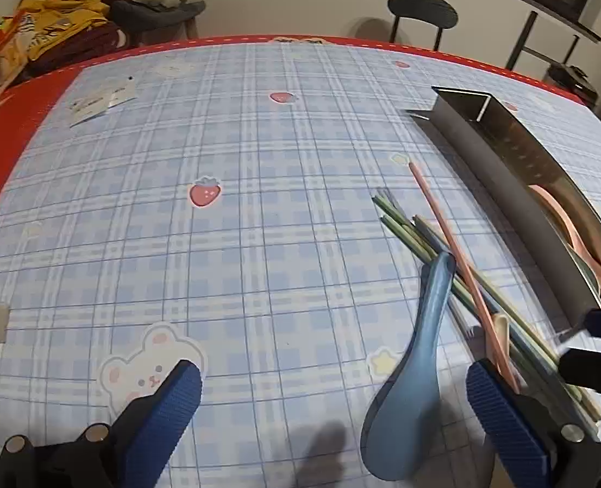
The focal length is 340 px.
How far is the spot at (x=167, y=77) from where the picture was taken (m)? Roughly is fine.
0.37 m

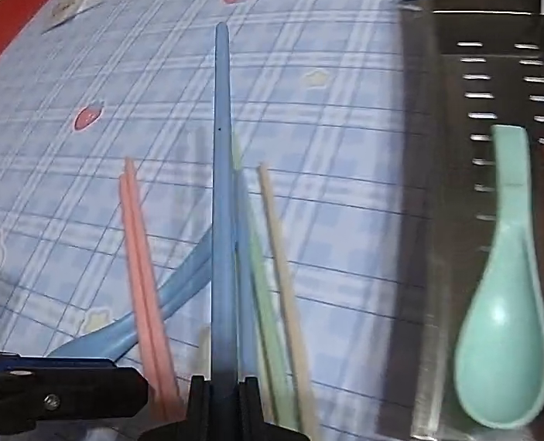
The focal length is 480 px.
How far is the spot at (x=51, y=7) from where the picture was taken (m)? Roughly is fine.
0.51 m

